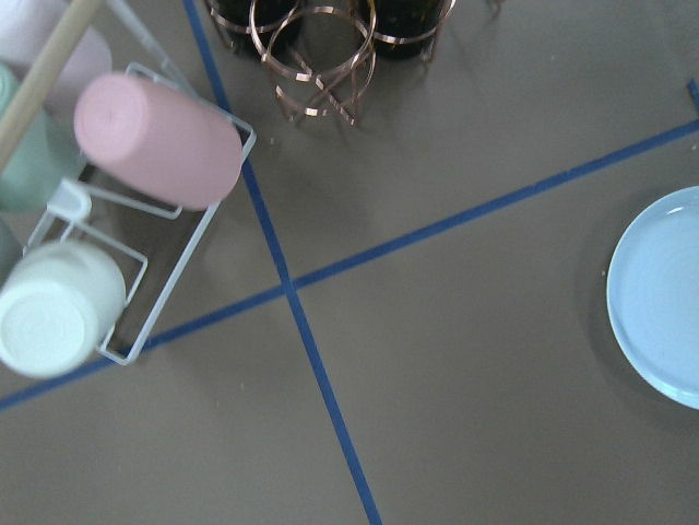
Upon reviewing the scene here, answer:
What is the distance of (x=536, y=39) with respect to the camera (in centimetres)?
45.4

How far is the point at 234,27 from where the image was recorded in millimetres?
432

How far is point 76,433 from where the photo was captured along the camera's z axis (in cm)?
43.8

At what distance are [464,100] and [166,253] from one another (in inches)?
11.66

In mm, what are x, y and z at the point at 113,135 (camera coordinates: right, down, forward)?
(-134, -74, 288)

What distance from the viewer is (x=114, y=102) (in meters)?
0.29

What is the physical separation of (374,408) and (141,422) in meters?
0.20

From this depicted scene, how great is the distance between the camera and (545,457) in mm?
427

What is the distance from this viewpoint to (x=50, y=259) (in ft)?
0.95

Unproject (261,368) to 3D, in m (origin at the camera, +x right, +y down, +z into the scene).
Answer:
(-0.076, 0.088, 0.438)

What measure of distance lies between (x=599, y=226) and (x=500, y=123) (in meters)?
0.12

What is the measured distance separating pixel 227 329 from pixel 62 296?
16.5cm

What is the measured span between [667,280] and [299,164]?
33.1 cm

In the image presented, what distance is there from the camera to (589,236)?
440mm

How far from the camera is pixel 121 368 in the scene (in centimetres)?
44.1

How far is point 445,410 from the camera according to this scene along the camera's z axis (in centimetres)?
43.2

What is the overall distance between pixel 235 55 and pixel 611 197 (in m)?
0.36

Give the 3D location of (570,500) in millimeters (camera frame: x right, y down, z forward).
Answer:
(184, 196, 424)
